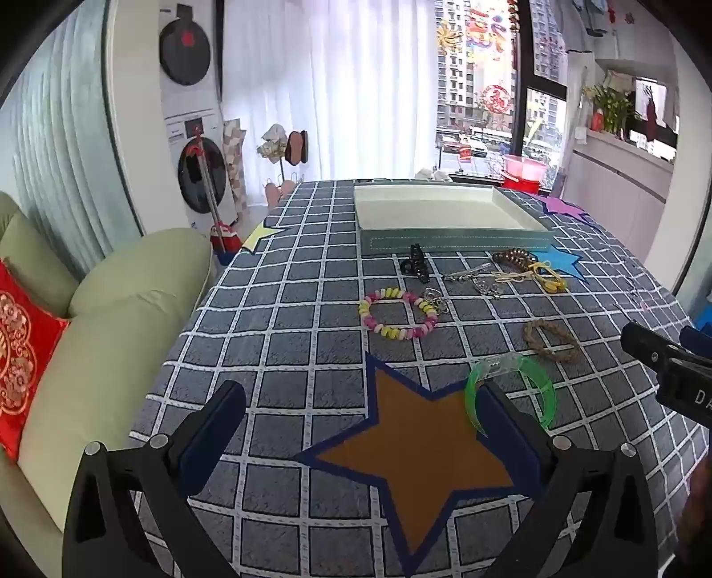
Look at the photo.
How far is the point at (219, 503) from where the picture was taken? 123 mm
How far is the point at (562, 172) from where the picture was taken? 1587 mm
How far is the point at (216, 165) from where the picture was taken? 1465 mm
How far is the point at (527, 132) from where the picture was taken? 1616 mm
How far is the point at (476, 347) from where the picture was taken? 218 mm
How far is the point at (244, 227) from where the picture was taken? 1772 mm
